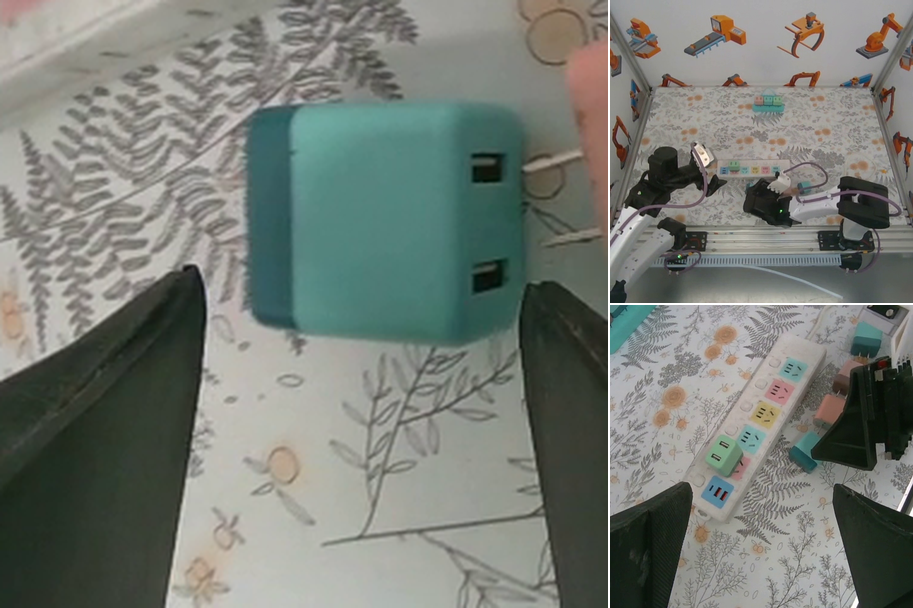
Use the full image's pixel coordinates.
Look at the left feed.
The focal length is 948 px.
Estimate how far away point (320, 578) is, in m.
0.200
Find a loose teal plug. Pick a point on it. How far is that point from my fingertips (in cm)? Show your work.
Where the fingertips would meet: pixel (361, 302), depth ≈ 14.9 cm
Loose teal plug: pixel (388, 219), depth ≈ 15.4 cm
Ahead = object depth − fingertip depth = 15.4 − 14.9 = 0.5 cm
Right of the fingertips ≈ 0.4 cm
Down from the fingertips ≈ -1.3 cm
Total distance = √(ahead² + right² + down²) = √(0.5² + 0.4² + (-1.3)²) = 1.4 cm
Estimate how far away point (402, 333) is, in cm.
15.5
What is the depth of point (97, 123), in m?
0.243
